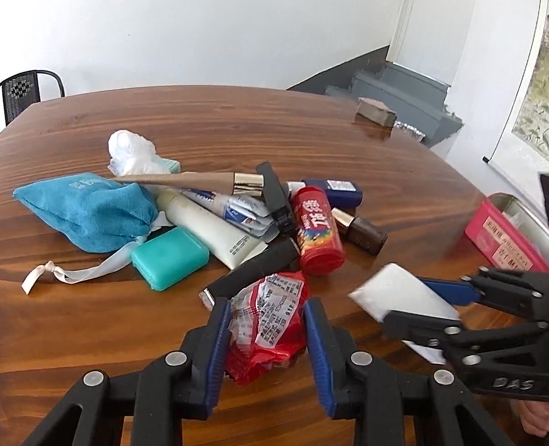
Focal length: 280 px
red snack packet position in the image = <270, 317>
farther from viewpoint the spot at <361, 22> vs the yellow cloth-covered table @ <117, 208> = not found
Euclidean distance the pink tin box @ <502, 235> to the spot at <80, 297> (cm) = 45.0
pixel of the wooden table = <43, 340>
